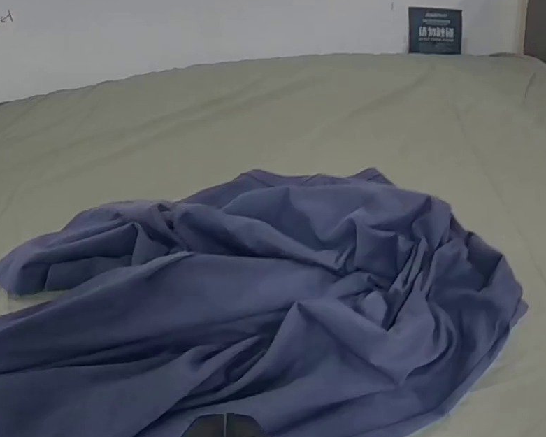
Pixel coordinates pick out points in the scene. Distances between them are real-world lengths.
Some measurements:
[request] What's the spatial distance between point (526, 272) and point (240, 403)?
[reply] 28.1 centimetres
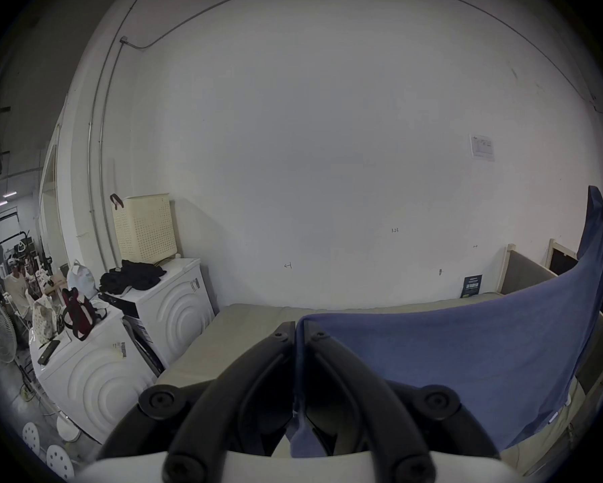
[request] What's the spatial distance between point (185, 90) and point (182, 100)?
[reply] 9.3 centimetres
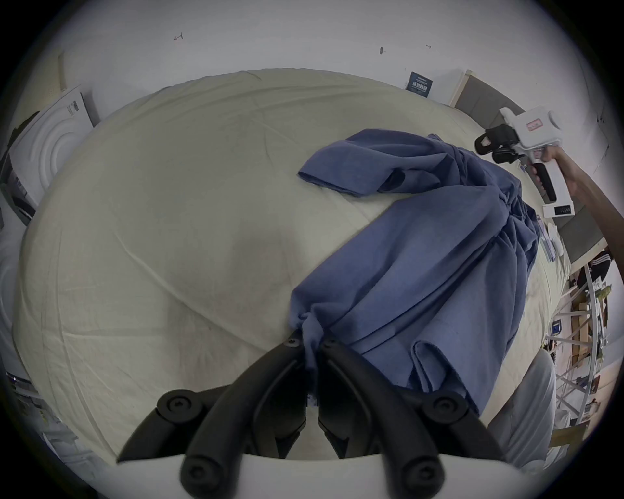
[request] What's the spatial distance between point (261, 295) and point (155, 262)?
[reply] 9.3 centimetres
